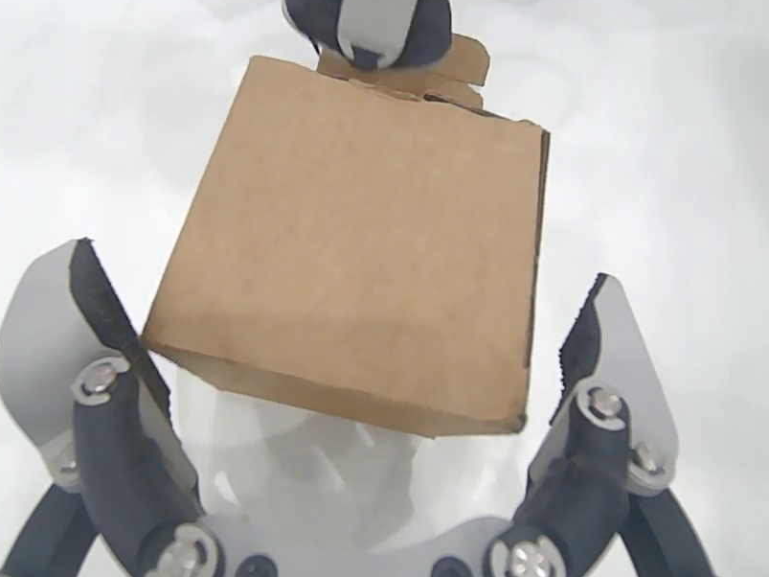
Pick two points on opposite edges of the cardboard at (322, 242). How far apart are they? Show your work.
Actual size ~ 7.9 cm
Edge pixels: (191, 210), (534, 295)
Apparent size = sqrt((534 - 191)**2 + (295 - 210)**2) = 353 px
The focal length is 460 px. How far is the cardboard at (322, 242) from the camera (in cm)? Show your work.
Distance from the camera = focal length * actual size / apparent size = 460 * 7.9 / 353 = 10.3 cm
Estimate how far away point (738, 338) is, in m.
0.190
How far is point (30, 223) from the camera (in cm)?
17.8
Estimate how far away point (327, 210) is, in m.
0.104
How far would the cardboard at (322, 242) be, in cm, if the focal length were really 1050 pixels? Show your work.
Distance from the camera = focal length * actual size / apparent size = 1050 * 7.9 / 353 = 23.5 cm
